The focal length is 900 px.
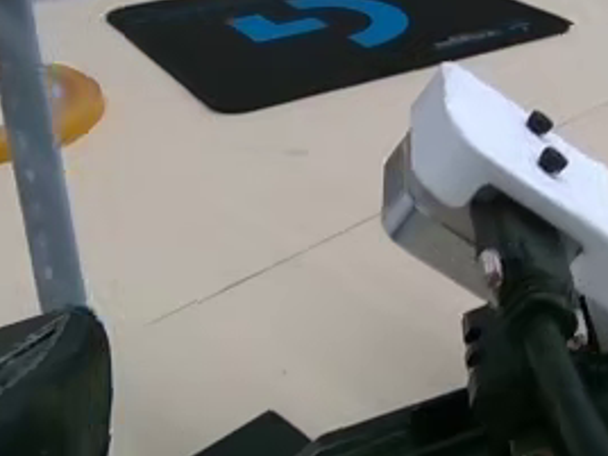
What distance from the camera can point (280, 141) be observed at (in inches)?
17.40

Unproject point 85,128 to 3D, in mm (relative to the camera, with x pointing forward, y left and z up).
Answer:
(463, 113, 51)

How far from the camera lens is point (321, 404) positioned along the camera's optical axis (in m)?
0.276

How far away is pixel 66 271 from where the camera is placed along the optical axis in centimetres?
15.3

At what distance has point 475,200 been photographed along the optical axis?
6.38 inches

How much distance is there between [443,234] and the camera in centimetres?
17.0

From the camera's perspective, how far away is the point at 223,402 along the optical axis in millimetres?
280

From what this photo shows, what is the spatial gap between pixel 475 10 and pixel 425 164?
0.478 m

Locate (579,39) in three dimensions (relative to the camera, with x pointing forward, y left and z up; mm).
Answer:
(561, -173, 119)

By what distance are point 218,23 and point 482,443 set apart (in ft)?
1.494

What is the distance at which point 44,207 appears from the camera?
0.147 meters

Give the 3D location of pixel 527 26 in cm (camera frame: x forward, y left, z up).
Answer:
(58.2, -14.5, 13.1)

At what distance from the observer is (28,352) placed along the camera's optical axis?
3.18 inches

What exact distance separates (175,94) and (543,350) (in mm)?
391

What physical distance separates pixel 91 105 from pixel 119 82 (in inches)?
2.06

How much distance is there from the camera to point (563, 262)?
0.512 feet

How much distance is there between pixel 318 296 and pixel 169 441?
0.286 ft
